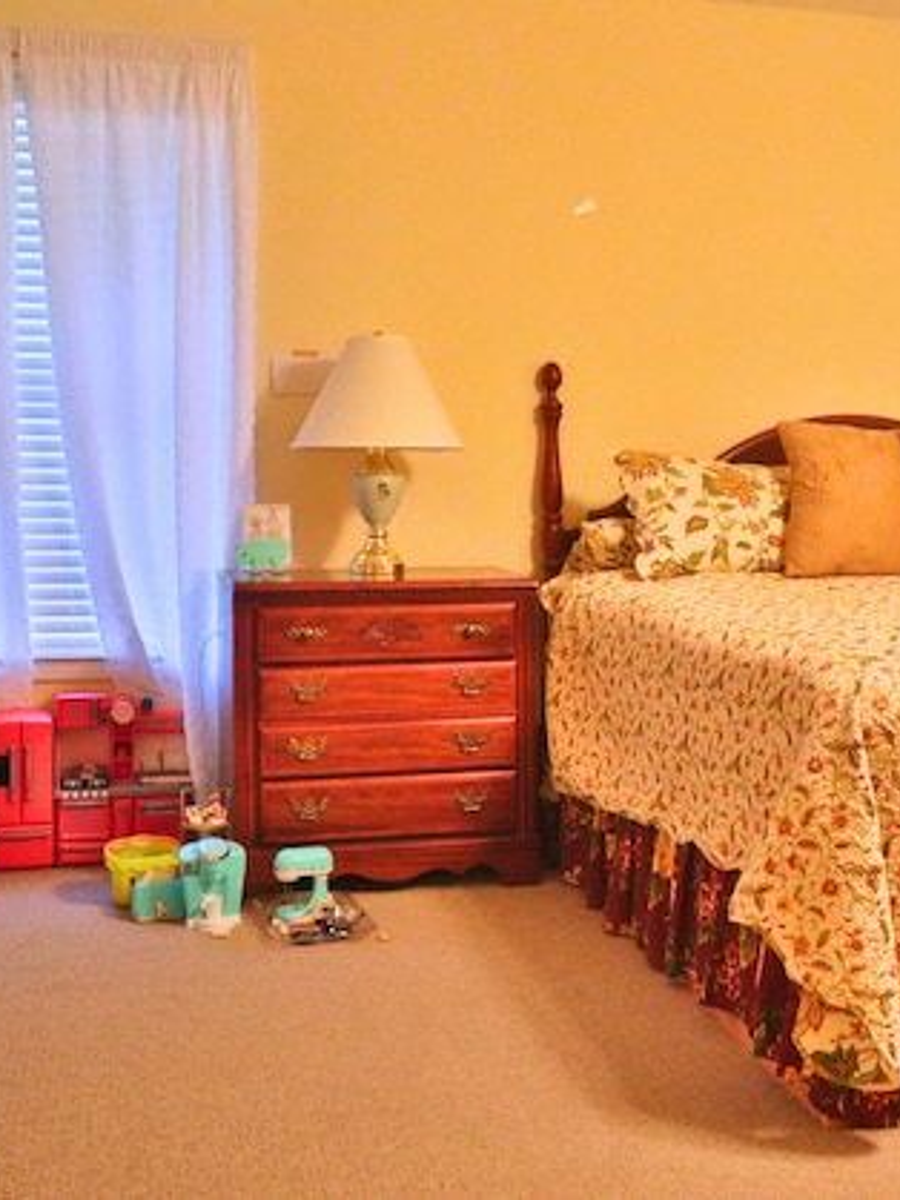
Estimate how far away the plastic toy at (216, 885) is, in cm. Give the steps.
Opposite edges: (212, 836), (212, 935)
True span ≈ 21.1 cm
Apparent span = 935 - 836 = 99 px
Focal length ≈ 1690 px
Distance = focal length × true span / apparent span = 1690 × 21.1 / 99 = 360.2 cm
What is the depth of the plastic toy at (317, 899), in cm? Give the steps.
Opposite edges: (317, 845), (317, 942)
True span ≈ 20.7 cm
Apparent span = 942 - 845 = 97 px
Distance = focal length × true span / apparent span = 1690 × 20.7 / 97 = 360.6 cm
